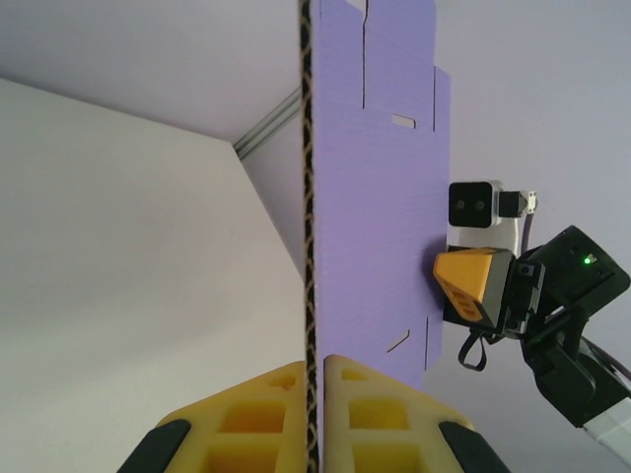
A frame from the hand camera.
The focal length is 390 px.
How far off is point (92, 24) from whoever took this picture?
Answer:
46.8 cm.
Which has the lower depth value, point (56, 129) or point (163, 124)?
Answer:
Point (56, 129).
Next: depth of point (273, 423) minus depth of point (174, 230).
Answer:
-51.3 cm.
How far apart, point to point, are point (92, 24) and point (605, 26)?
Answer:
75.8 cm.
